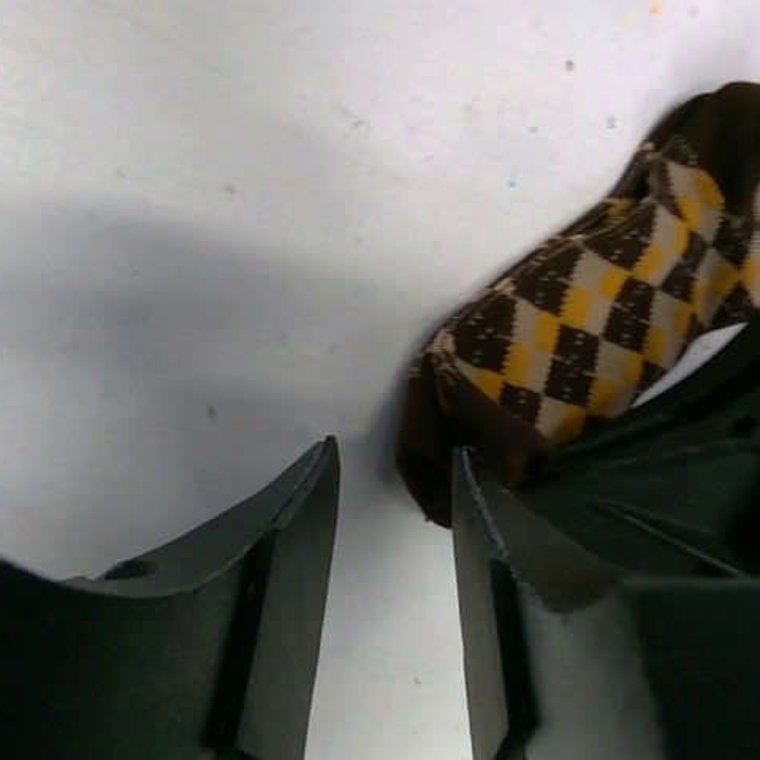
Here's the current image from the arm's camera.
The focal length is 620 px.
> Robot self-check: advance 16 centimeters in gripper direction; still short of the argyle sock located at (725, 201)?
No
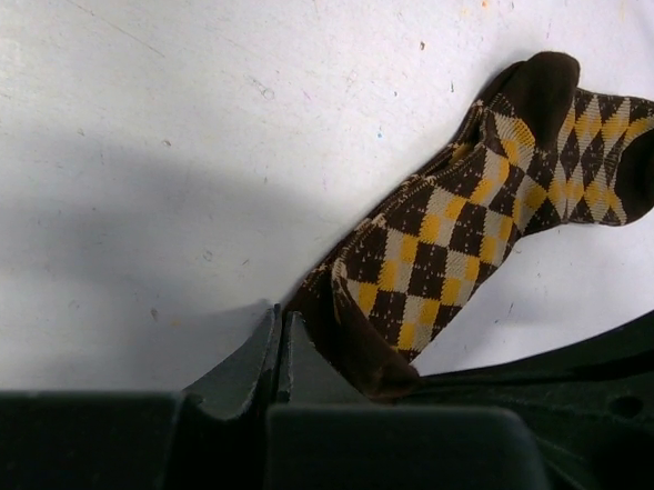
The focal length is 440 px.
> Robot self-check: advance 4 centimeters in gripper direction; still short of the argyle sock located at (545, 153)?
Yes
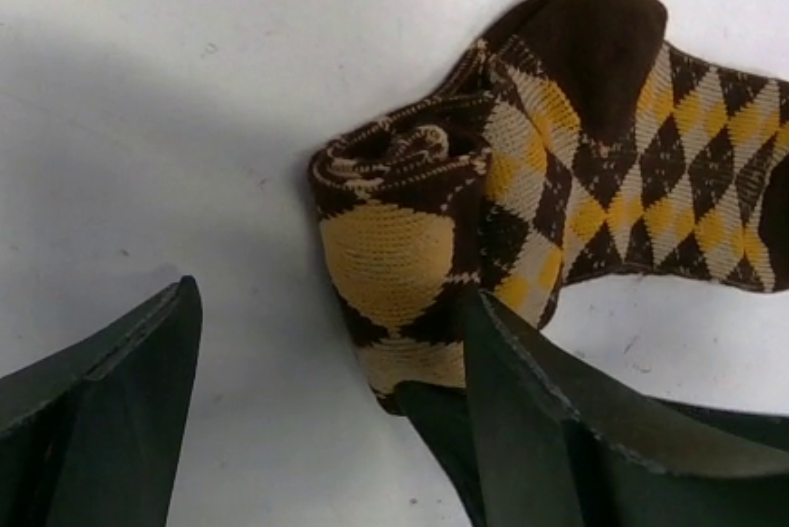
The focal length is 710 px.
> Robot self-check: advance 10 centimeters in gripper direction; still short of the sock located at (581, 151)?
No
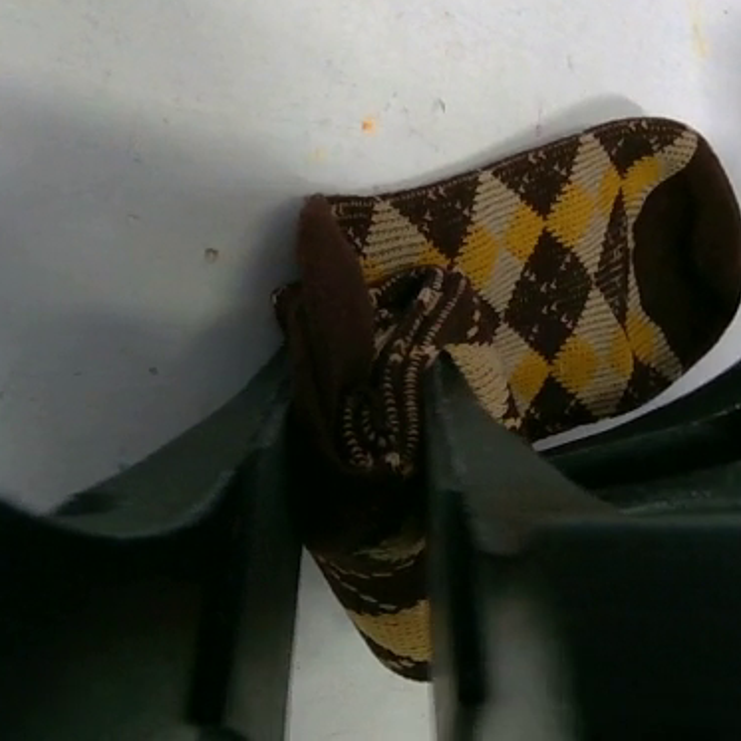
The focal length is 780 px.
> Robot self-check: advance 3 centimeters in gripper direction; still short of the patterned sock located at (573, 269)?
Yes
